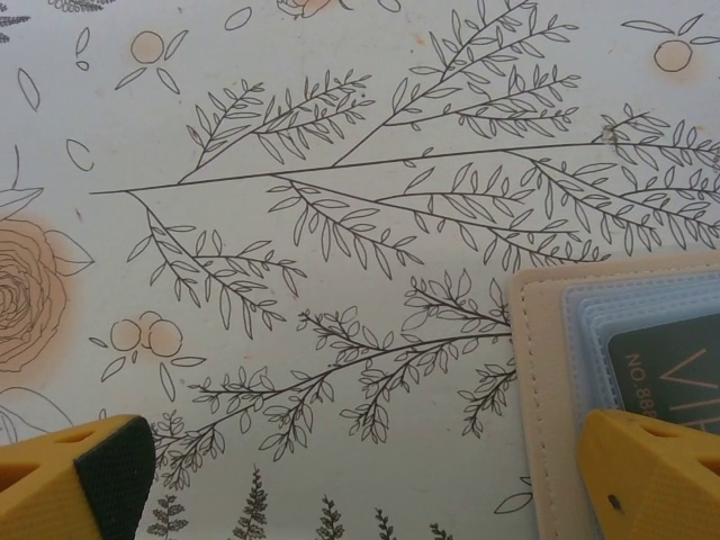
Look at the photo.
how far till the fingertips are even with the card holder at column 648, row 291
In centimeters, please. 2 centimeters.
